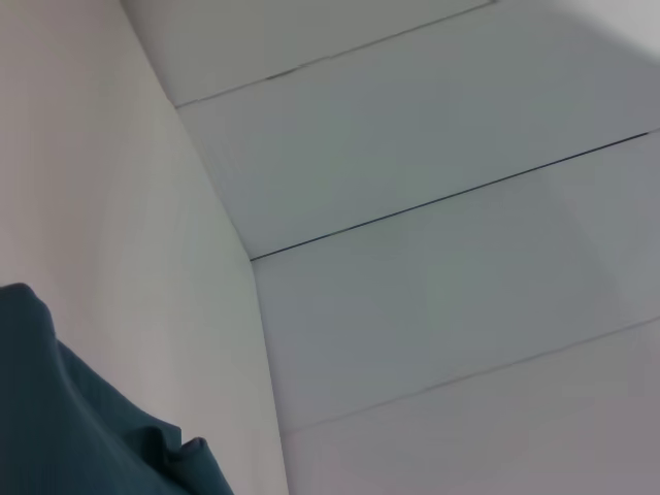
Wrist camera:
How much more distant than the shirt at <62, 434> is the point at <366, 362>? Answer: 29.1 in
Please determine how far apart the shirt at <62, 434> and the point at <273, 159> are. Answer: 31.7 in
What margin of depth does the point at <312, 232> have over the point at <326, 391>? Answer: 7.3 in
